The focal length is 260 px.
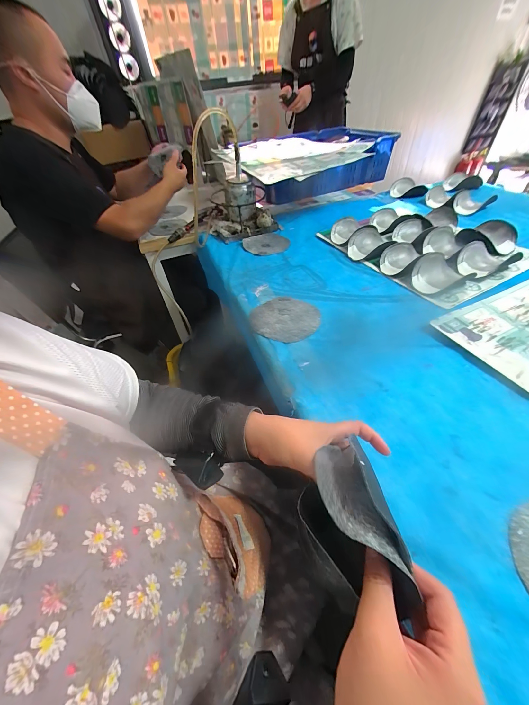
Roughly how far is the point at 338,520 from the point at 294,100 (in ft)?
7.460

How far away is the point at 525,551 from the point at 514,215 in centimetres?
106.4

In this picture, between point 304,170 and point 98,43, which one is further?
point 98,43

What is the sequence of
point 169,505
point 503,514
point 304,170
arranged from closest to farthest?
point 169,505, point 503,514, point 304,170

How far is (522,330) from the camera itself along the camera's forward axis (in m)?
0.495

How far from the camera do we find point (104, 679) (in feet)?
0.535

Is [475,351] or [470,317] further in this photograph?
[470,317]

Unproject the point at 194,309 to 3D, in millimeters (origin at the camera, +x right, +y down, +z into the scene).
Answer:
(-324, -202, 1198)

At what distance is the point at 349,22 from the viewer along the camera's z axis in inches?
66.09

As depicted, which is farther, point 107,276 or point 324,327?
point 107,276

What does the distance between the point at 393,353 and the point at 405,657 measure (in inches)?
15.99

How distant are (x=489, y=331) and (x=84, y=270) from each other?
1.181m

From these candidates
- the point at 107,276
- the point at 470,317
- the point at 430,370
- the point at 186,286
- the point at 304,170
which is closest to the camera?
the point at 430,370

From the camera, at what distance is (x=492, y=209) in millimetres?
894

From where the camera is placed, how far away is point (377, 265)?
2.320ft

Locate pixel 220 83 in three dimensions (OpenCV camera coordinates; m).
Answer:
(-0.251, -1.553, 1.481)

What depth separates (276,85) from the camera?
1.672 metres

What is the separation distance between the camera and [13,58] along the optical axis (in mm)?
593

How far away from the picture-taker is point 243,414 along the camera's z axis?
0.305 m

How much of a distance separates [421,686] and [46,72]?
3.819 ft

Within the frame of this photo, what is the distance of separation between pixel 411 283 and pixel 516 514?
0.482 metres

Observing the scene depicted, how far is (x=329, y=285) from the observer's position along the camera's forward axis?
0.652 meters

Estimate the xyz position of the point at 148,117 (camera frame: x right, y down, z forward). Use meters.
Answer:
(-0.499, -1.016, 1.110)
